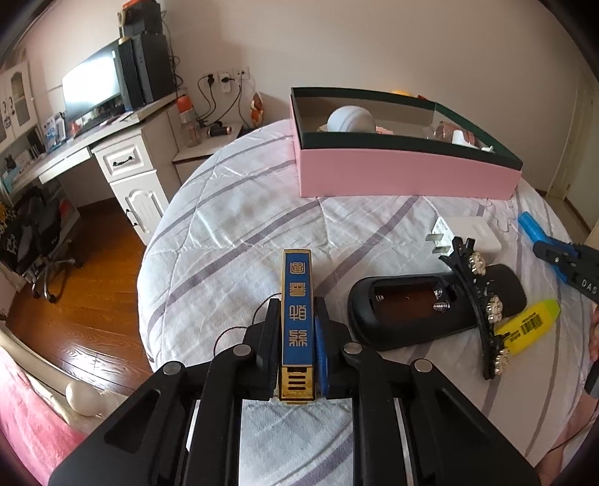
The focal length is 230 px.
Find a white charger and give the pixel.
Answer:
(467, 233)

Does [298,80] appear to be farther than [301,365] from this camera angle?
Yes

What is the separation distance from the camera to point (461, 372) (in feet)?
0.285

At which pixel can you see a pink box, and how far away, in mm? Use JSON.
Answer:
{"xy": [407, 173], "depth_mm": 180}

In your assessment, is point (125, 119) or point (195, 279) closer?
point (195, 279)

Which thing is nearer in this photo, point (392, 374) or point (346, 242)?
point (392, 374)

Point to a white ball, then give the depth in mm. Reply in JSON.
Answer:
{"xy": [350, 119], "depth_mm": 168}

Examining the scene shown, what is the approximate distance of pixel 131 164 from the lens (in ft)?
2.410

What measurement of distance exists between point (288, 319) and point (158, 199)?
1.020 metres

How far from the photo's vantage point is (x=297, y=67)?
0.945m

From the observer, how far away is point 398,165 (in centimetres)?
17.4

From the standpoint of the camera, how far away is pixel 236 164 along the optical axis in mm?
236

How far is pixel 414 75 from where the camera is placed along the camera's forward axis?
938mm

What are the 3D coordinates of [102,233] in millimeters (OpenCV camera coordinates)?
(-1380, -89, 1245)

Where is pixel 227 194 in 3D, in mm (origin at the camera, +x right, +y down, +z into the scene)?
(-58, -46, 196)

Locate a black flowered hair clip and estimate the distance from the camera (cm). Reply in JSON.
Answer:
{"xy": [483, 303], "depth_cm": 9.2}

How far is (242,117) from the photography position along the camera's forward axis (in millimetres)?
1134

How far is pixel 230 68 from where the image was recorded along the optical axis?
0.913m

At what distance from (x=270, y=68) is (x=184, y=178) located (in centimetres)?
73.1

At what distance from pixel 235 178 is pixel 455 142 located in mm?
244

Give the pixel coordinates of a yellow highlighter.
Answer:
(528, 325)

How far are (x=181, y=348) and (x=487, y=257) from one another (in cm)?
21.1
